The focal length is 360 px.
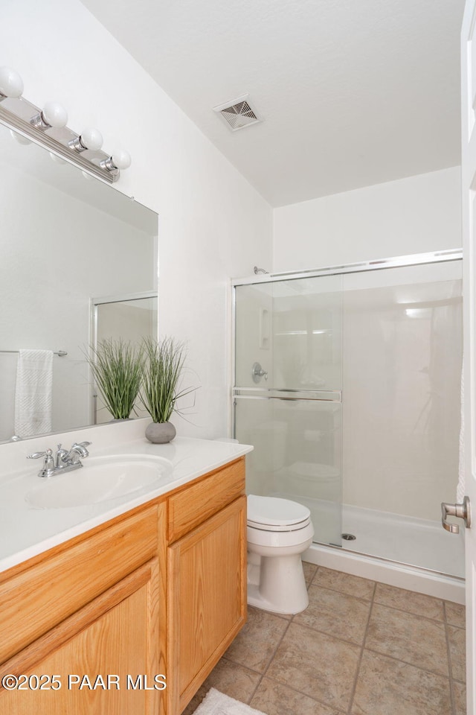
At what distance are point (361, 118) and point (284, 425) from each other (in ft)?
6.26

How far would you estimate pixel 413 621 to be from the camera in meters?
1.72

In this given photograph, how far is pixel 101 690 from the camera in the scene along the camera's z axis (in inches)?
33.0

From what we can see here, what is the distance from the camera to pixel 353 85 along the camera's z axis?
1.86 metres

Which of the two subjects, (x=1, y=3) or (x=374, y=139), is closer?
(x=1, y=3)

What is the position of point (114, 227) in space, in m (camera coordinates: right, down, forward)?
(-0.54, -0.57, 1.60)

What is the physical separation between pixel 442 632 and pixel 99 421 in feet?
5.86

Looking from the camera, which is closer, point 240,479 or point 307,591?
point 240,479

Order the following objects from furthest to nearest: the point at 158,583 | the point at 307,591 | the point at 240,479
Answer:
the point at 307,591
the point at 240,479
the point at 158,583

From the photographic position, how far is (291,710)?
1269mm

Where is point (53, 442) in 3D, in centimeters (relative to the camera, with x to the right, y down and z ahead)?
(-66, 30, 130)

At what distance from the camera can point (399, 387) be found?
2768 mm

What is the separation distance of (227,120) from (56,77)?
1.05 m

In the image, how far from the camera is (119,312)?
63.0 inches

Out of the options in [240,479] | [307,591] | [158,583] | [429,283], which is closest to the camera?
[158,583]

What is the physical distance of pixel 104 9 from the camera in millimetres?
1474

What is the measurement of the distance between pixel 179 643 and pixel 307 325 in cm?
178

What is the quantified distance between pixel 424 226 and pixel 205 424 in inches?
83.3

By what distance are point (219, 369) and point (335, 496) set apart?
1085 millimetres

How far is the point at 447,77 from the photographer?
1784mm

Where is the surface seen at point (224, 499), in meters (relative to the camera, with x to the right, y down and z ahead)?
(-0.05, 0.54, 1.38)

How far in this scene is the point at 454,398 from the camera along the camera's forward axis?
102 inches

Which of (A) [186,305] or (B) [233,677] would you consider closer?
(B) [233,677]
